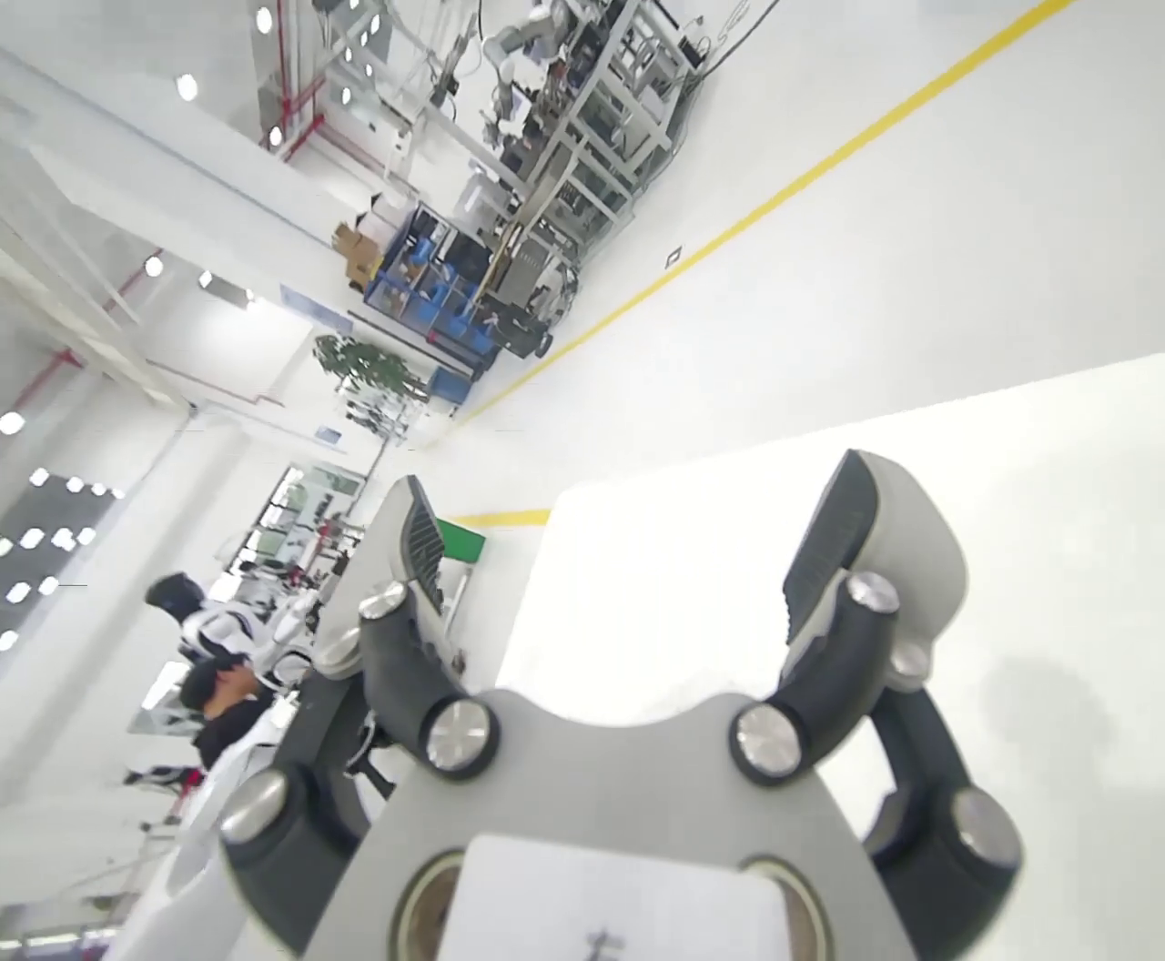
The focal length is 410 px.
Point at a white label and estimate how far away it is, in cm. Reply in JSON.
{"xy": [528, 899], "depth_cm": 4.3}
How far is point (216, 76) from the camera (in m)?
4.392
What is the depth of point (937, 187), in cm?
124.8
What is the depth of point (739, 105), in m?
2.706
